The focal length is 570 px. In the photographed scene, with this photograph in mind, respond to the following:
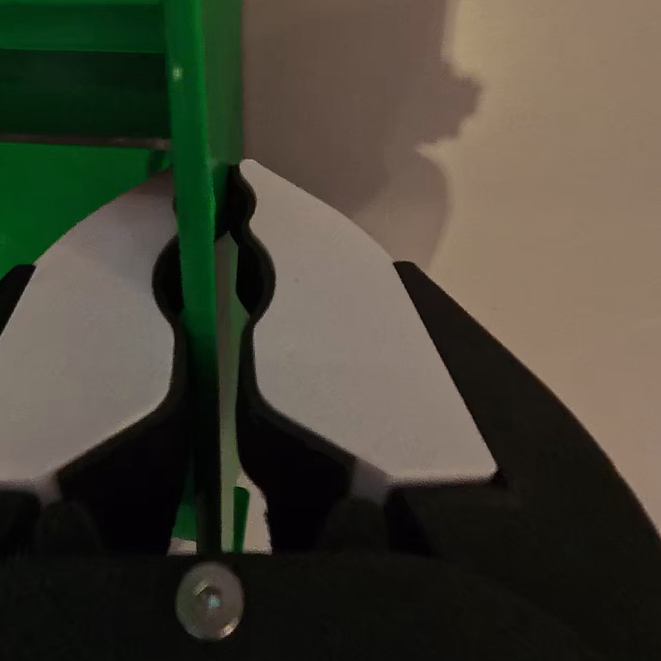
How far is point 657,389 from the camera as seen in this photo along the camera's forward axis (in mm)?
213

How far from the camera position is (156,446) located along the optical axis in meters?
0.073

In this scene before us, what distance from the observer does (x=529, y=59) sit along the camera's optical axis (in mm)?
150

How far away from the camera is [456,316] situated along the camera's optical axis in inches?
3.67

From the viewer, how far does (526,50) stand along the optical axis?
0.490ft

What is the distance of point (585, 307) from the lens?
0.197 meters

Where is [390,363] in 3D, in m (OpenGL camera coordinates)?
(0.007, -0.003, -0.084)

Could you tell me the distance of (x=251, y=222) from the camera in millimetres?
102

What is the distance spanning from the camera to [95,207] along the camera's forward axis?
172mm

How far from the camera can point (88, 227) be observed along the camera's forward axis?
9.6 centimetres
